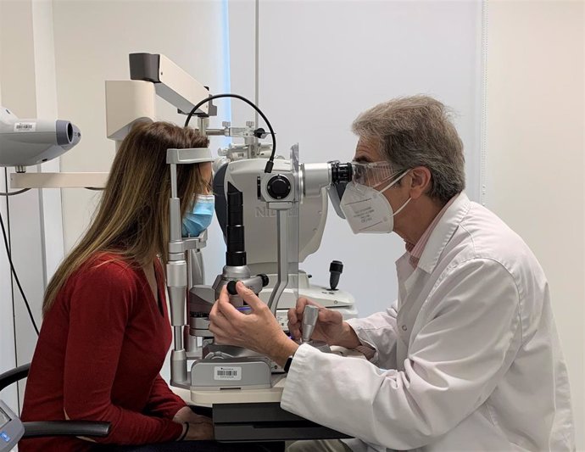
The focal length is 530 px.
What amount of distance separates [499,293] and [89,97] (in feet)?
6.33

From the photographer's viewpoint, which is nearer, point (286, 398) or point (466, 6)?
point (286, 398)

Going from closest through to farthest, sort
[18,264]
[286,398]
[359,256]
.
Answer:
[286,398] → [18,264] → [359,256]

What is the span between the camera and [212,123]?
7.80 feet

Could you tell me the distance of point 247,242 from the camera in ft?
4.40

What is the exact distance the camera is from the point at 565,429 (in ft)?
3.36

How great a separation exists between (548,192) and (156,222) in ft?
6.23

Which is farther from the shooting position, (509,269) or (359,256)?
(359,256)

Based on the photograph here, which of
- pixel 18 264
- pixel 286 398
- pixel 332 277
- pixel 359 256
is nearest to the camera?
pixel 286 398

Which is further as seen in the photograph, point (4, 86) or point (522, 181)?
point (522, 181)

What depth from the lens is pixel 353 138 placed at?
2.37m

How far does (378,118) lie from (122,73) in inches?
59.9

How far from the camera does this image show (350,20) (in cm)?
235

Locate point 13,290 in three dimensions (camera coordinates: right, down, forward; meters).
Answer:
(-1.07, 0.25, 2.03)

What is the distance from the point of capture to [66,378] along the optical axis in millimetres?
991

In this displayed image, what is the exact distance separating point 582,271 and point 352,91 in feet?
4.29

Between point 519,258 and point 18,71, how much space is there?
1.90 m

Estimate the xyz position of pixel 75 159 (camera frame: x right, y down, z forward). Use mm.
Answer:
(-926, -283, 2268)

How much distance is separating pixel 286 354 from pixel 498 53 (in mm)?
1918

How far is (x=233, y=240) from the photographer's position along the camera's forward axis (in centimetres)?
100

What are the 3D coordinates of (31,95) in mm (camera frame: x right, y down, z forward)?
(-999, -501, 2033)

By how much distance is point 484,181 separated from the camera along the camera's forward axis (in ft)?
7.84

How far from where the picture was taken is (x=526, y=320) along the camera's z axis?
3.13ft
